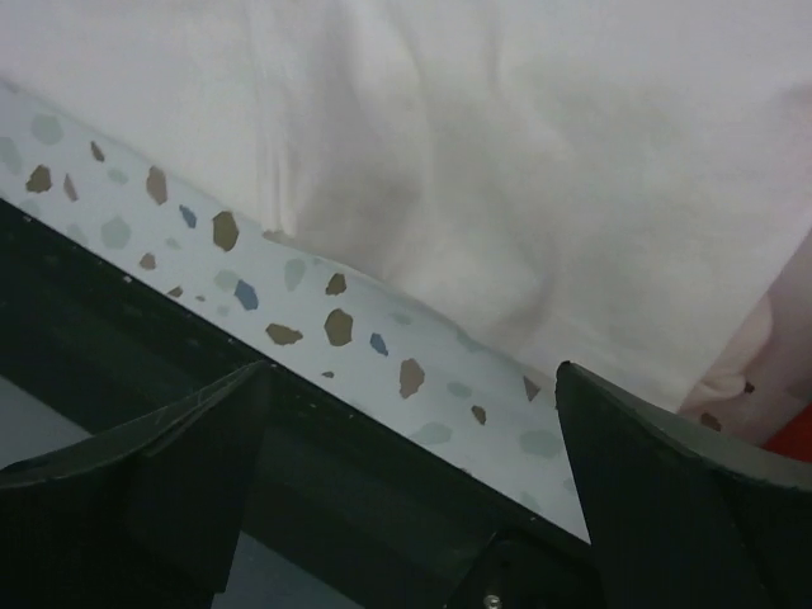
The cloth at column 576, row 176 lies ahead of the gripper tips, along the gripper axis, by 0.074 m.
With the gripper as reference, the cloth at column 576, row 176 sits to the right.
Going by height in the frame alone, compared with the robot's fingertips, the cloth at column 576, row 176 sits higher.
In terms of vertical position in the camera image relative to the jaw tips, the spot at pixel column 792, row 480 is further down.
